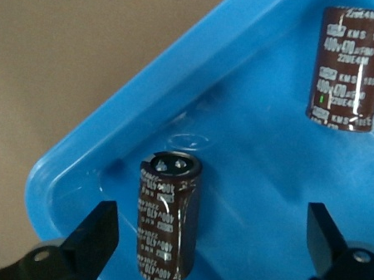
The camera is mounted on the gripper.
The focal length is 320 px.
Is the tray at [239, 61] less than 200 mm from the gripper's fingertips?
yes
